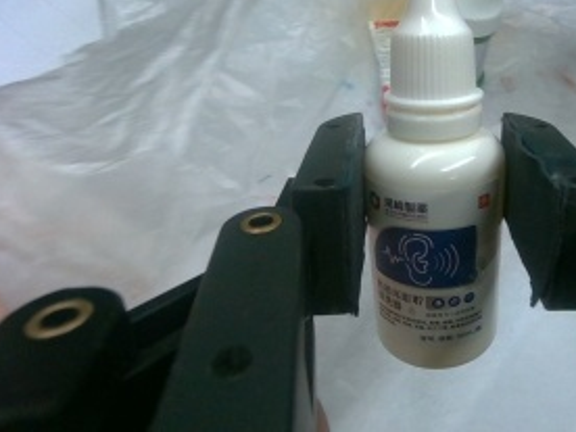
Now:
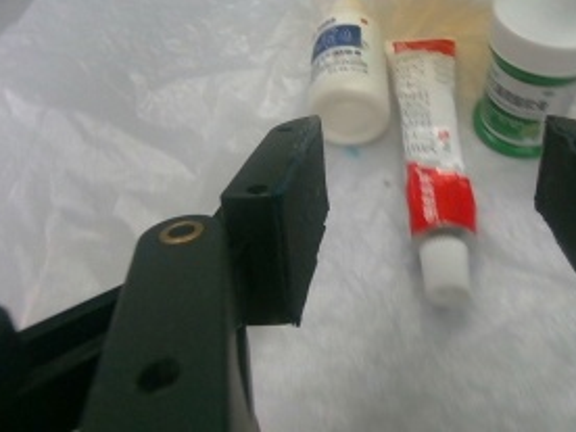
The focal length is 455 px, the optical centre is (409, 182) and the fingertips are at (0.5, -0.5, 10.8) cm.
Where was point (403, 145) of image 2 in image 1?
[379, 84]
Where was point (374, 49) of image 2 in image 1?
[363, 26]
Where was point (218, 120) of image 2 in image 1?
[272, 68]
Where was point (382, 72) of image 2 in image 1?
[367, 39]
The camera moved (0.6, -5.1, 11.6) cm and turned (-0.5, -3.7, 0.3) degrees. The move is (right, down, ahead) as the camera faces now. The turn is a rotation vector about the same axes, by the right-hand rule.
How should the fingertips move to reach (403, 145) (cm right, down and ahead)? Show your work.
Same point in image 1: (379, 84)
Lens distortion: small
With the camera's turn undone = (379, 84) rotated by (0.5, 3.7, -0.3) degrees = (408, 80)
Disparity in y = 80 - 145 = -65 px
Pixels from centre = 80 - 182 = -102 px
Depth = (focal length · move down - pixels from centre · move ahead) / disparity = (455 · (-5.1) - (-102) · 11.6) / (-65) = (-2320.5 - (-1183.2)) / (-65) = -1137.3 / (-65) = 17.5 cm
Right of the camera = (x - centre x) · depth / focal length = (403 - 409) · 17.5 / 455 = -0.2 cm
Down from the camera = (y - centre y) · depth / focal length = (145 - 182) · 17.5 / 455 = -1.4 cm
Offset = (right, down, depth) - fingertips = (-0.2, -1.4, 17.5) - (0.5, -0.5, 10.8) = (-0.7, -0.9, 6.7) cm
Would the fingertips close on that exact spot? no
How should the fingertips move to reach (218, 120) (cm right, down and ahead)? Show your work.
Same point in image 1: (272, 68)
Lens distortion: small
With the camera's turn undone = (272, 68) rotated by (0.5, 3.7, -0.3) degrees = (303, 66)
Disparity in x = 303 - 218 = 85 px
Pixels from centre = 303 - 409 = -106 px
Depth = (focal length · move right - pixels from centre · move ahead) / disparity = (455 · 0.6 - (-106) · 11.6) / 85 = (273 - (-1229.6)) / 85 = 1502.6 / 85 = 17.7 cm
Right of the camera = (x - centre x) · depth / focal length = (218 - 409) · 17.7 / 455 = -7.4 cm
Down from the camera = (y - centre y) · depth / focal length = (120 - 182) · 17.7 / 455 = -2.4 cm
Offset = (right, down, depth) - fingertips = (-7.4, -2.4, 17.7) - (0.5, -0.5, 10.8) = (-7.9, -1.9, 6.9) cm
Would the fingertips close on that exact spot? no
